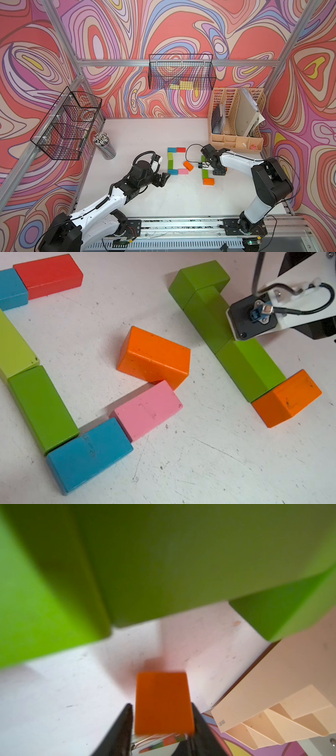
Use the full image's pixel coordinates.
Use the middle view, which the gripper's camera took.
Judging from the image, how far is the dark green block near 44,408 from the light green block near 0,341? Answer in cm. 6.3
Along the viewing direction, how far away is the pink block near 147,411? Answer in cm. 23.6
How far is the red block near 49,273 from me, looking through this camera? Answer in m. 0.259
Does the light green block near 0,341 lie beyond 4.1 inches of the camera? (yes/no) yes
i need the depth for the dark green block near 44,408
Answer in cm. 19.6
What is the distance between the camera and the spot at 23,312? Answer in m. 0.244
